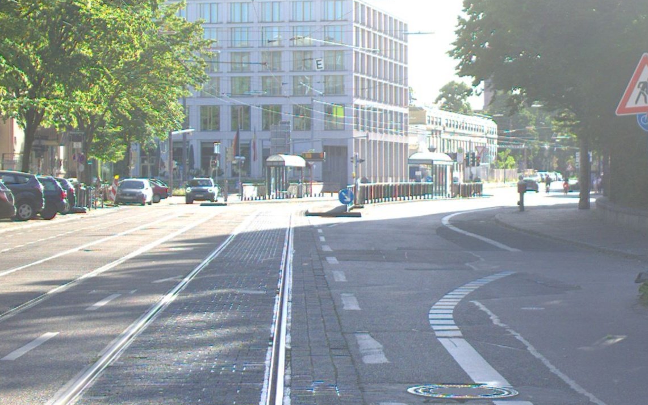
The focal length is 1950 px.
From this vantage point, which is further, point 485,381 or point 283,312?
point 283,312

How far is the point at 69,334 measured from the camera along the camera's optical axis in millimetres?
17632

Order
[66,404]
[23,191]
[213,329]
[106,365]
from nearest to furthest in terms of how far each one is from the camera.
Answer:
[66,404]
[106,365]
[213,329]
[23,191]

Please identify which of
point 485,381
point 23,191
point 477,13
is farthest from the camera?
point 477,13

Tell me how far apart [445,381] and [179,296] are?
9489 mm

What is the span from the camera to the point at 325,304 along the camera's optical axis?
2137cm

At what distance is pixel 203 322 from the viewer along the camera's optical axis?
62.4 ft

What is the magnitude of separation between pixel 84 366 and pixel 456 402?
3602 mm

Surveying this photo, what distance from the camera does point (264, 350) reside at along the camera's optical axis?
53.0 ft

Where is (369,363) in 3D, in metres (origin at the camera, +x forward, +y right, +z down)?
(15.07, 0.35, 1.24)

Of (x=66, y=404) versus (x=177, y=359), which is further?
(x=177, y=359)

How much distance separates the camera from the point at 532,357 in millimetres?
15997

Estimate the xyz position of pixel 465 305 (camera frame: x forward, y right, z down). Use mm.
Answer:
(21111, 1540, 1117)

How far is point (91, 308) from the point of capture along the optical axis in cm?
2065

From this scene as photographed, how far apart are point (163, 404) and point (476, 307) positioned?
28.7 ft

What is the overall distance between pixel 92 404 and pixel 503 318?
7496 mm

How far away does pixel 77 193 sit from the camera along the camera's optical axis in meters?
71.1

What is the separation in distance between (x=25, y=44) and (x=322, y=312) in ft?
150

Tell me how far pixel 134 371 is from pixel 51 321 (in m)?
4.69

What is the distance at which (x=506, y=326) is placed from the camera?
18.6 metres

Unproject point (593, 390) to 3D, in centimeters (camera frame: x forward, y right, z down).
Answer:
(1356, 188, 130)

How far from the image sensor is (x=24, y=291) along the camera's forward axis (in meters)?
23.7
